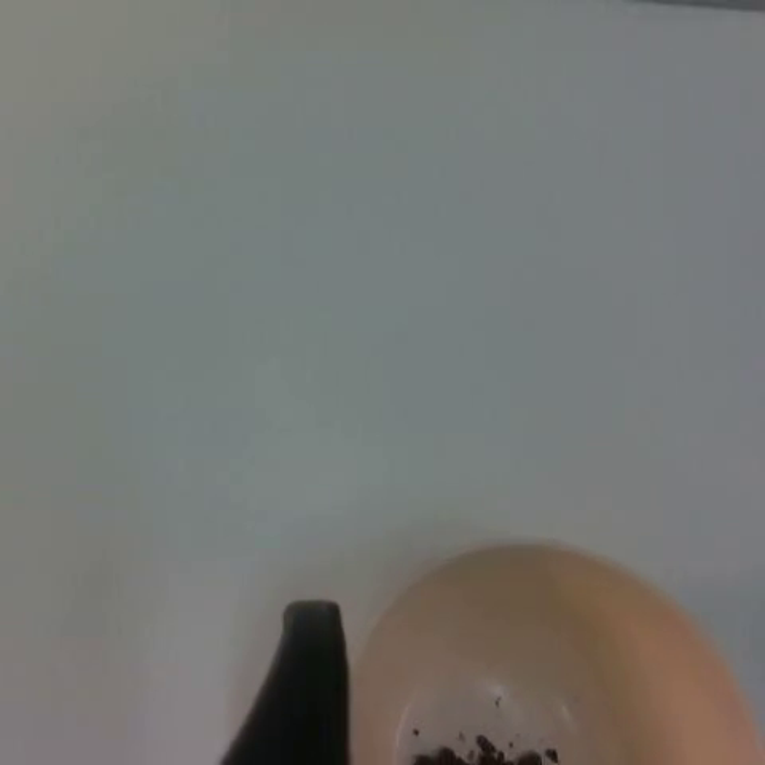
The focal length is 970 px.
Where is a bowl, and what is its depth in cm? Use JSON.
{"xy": [574, 638], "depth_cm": 35.9}
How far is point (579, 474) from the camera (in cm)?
43.3
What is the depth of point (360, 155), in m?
0.488
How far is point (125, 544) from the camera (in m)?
0.379
